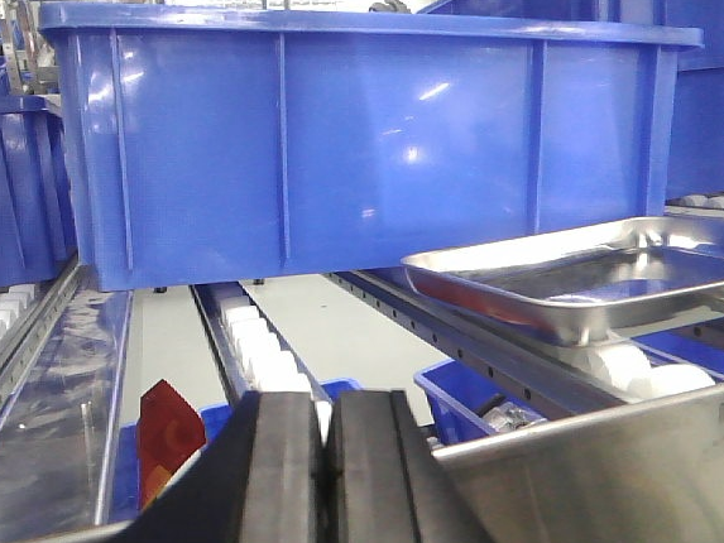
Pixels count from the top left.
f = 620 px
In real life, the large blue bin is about forty-seven centimetres long.
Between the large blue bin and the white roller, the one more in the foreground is the white roller.
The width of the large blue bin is seventeen centimetres.
